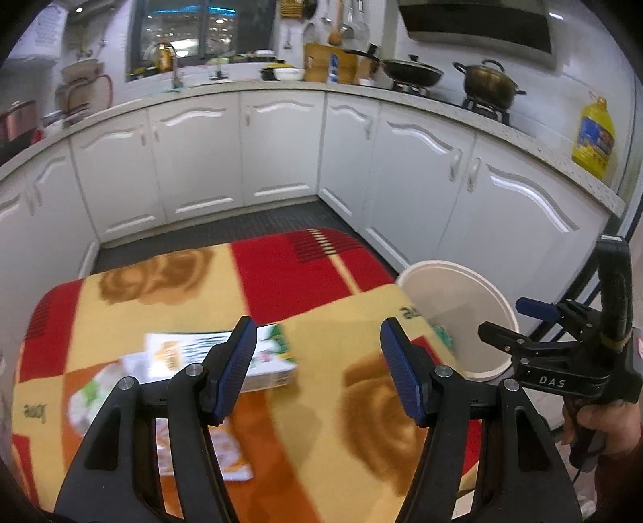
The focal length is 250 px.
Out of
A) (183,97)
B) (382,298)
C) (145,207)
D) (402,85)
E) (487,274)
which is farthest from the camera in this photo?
(145,207)

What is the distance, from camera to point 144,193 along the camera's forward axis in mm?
1010

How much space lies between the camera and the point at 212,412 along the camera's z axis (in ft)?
0.200

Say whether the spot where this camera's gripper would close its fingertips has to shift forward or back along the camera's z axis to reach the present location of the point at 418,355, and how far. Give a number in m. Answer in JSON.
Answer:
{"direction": "back", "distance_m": 0.045}

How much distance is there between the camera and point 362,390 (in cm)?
20.3

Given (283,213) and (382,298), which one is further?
(283,213)

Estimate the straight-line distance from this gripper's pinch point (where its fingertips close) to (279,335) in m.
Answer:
0.085

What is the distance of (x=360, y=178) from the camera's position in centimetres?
109.7

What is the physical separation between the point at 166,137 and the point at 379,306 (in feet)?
3.920

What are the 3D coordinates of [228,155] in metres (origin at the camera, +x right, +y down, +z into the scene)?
(-0.456, -0.549, 1.125)

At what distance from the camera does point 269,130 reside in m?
1.132

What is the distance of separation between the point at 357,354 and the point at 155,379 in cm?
18.4

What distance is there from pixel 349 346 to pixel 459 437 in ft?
0.645

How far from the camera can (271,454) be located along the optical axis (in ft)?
0.500

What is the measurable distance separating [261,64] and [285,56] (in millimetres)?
194

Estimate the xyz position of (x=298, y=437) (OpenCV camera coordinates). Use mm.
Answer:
(-16, 143, 167)

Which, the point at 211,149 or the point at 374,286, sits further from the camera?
the point at 211,149

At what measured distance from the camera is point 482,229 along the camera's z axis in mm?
612

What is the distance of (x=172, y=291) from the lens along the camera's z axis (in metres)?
0.269

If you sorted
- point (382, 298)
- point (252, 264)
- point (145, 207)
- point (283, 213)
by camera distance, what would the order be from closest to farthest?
point (382, 298), point (252, 264), point (145, 207), point (283, 213)

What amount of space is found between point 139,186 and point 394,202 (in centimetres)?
122.1

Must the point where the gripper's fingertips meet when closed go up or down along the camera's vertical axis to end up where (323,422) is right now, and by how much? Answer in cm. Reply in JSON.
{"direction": "down", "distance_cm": 9.9}

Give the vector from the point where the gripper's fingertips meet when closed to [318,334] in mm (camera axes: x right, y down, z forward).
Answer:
(1, 39, 117)

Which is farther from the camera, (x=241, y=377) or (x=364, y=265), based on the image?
(x=364, y=265)

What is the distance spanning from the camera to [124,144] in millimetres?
801

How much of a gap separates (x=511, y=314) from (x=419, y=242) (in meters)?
0.537

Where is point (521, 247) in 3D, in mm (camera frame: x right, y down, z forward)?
(546, -43, 498)
